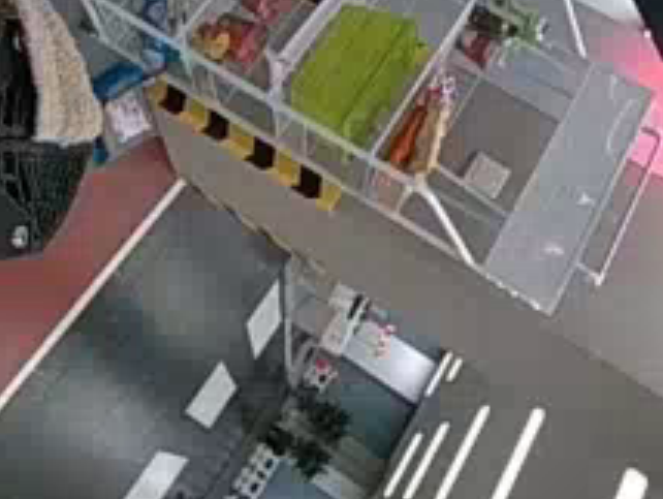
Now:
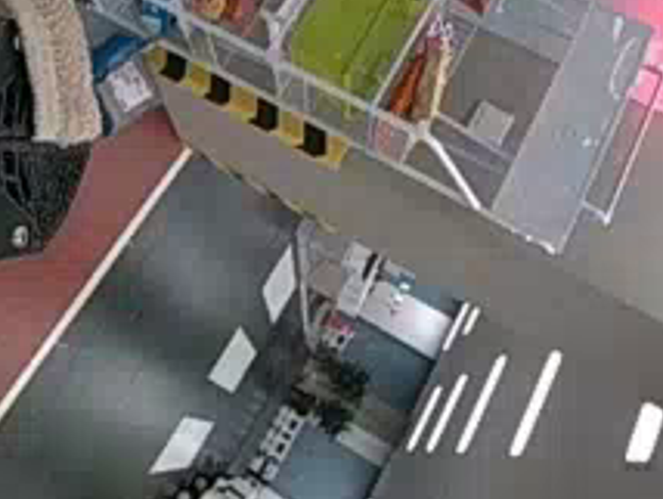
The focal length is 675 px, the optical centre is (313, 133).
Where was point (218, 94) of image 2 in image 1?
[216, 130]
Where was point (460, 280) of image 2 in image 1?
[446, 331]
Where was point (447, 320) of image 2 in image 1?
[431, 365]
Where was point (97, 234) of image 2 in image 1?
[84, 261]
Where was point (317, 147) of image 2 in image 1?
[312, 189]
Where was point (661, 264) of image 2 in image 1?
[652, 329]
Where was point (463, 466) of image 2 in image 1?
out of view
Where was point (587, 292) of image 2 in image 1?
[575, 353]
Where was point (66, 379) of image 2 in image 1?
[41, 408]
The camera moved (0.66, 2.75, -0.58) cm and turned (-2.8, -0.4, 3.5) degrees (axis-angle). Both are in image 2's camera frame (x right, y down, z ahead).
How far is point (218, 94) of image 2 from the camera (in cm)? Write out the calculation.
Same point in image 1: (216, 130)
Lens distortion: small
Corrected for the turn = (216, 130) rotated by (2.8, 0.4, -3.5) degrees = (220, 103)
Shift in y = 103 − 94 = 9 px, too small to triangulate
Depth ≈ 233.0 cm
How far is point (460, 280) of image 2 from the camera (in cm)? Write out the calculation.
Same point in image 1: (446, 331)
Lens distortion: small
Corrected for the turn = (446, 331) rotated by (2.8, 0.4, -3.5) degrees = (460, 287)
Shift in y = 287 − 280 = 7 px, too small to triangulate
Depth ≈ 258.1 cm
